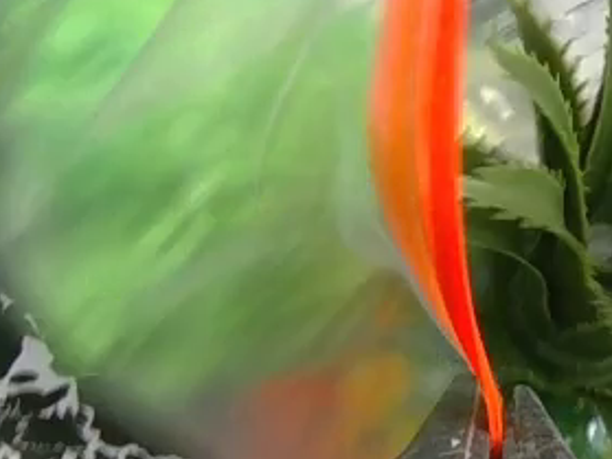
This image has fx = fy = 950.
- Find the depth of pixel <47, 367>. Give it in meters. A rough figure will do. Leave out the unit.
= 0.38
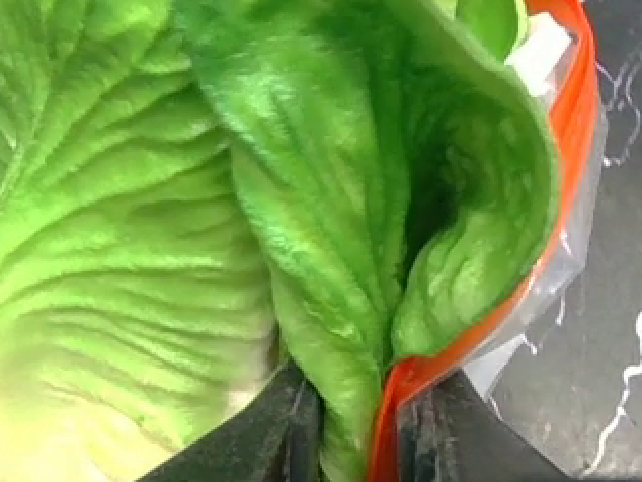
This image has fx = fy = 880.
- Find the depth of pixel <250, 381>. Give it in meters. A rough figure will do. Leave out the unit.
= 0.13
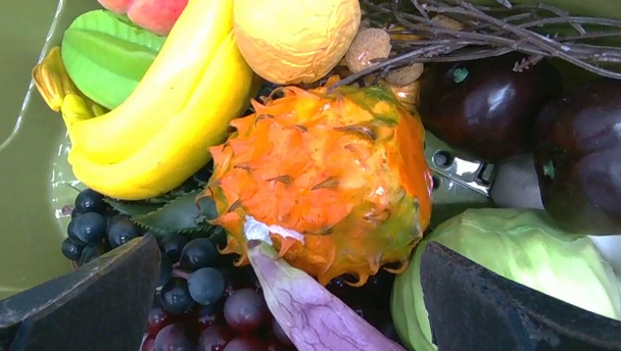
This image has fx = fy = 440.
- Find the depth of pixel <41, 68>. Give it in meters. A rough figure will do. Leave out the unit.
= 0.26
